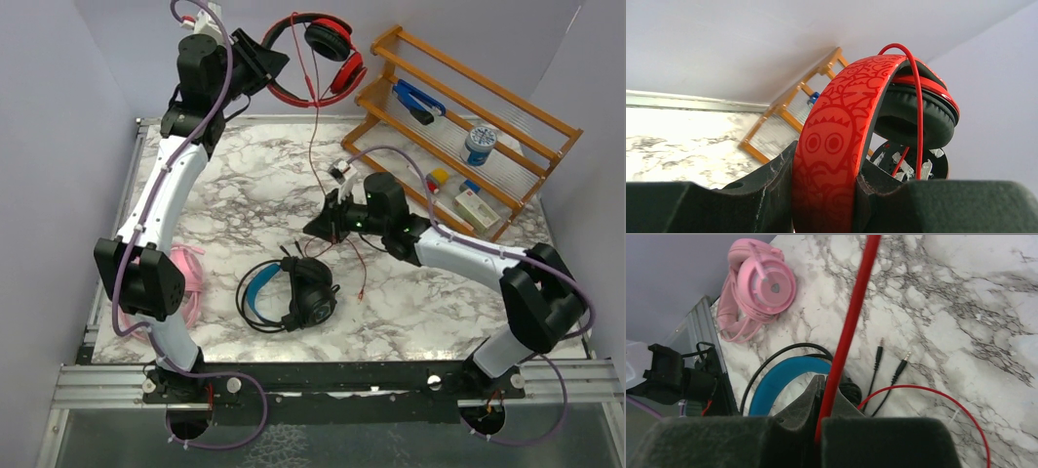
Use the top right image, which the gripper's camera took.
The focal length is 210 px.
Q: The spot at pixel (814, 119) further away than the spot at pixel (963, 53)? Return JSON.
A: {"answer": false}
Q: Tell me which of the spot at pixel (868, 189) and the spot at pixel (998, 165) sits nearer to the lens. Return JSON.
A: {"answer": "spot at pixel (868, 189)"}
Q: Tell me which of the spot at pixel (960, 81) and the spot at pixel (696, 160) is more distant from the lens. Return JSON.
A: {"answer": "spot at pixel (960, 81)"}
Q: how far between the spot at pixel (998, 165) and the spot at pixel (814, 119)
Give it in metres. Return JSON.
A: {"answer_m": 0.758}
